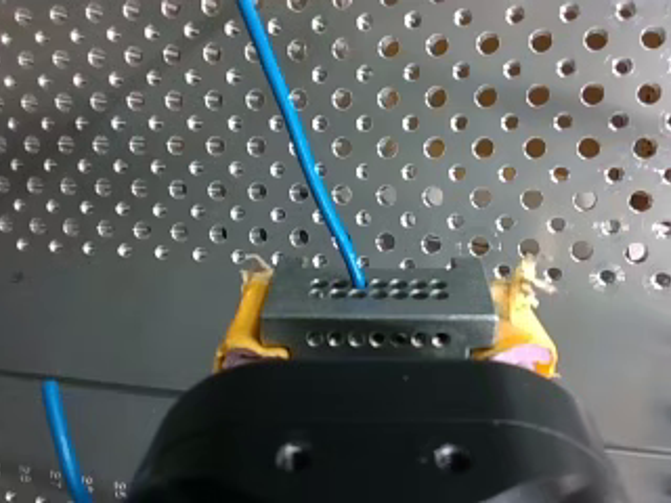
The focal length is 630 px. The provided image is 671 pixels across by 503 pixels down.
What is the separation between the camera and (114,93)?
302 mm

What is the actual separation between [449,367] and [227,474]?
0.106ft

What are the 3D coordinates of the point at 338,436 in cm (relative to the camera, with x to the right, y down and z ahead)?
(0.0, 2.2, 7.6)

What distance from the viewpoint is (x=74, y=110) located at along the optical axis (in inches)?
12.22

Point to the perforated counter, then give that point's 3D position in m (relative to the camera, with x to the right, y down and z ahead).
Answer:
[615,135], at (0.107, -0.044, 0.234)

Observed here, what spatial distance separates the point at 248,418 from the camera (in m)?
0.079

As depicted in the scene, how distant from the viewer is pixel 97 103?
0.308 m

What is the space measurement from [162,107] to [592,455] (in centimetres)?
26.1

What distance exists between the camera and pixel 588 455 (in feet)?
0.247

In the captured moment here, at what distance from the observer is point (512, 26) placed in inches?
9.51

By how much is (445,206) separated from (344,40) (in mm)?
81

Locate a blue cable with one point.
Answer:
(294, 126)

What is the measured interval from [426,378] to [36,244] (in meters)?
0.294

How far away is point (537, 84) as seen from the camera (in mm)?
241

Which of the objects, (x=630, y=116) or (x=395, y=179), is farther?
(x=395, y=179)

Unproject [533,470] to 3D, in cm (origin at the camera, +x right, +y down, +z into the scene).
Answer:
(2.2, 2.5, 6.9)

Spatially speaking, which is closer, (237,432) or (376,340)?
(237,432)

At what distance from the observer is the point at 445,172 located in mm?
257

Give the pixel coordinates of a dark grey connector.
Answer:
(374, 307)

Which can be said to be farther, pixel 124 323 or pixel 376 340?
pixel 124 323
